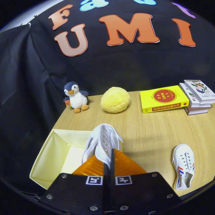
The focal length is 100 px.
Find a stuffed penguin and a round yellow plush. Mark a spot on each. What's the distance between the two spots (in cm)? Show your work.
Stuffed penguin: at (76, 97), depth ~ 60.7 cm
Round yellow plush: at (115, 100), depth ~ 50.2 cm
Offset in the image plane ~ 24.0 cm
Depth offset = 60.7 - 50.2 = 10.5 cm
Total distance = sqrt(offset in the image plane**2 + depth offset**2) = sqrt(24.0**2 + 10.5**2) = 26.2 cm
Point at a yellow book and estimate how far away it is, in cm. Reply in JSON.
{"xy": [163, 98], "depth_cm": 48.4}
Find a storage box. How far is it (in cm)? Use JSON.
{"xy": [53, 153], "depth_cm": 31.2}
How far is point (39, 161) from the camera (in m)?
0.235
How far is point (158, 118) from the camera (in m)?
0.453
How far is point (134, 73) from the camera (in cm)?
67.1
